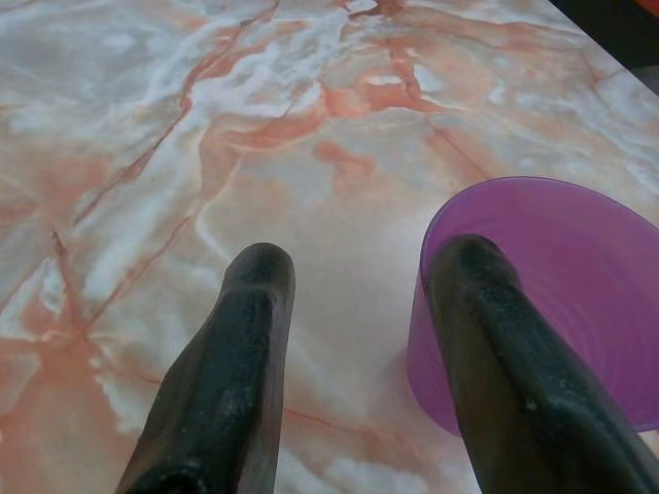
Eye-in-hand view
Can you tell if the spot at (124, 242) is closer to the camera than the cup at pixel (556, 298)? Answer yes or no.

No

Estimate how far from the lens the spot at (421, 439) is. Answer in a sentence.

I'd say 164 mm.

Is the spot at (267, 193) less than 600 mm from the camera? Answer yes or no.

Yes

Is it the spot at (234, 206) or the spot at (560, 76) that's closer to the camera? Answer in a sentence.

The spot at (234, 206) is nearer.

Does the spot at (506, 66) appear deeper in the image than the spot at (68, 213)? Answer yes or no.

Yes

